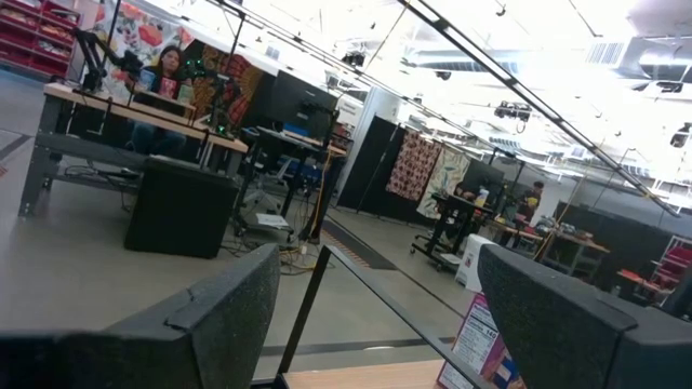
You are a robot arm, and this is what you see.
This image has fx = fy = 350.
The camera is separated from pixel (640, 57) by 2.98 m.
The vector from pixel (482, 171) to pixel (378, 21) has a length of 2.35 m.
Between pixel (378, 21) and pixel (509, 77), the more distant from the lens is pixel (378, 21).
As far as I can tell, pixel (482, 171) is 4.40 m from the camera.
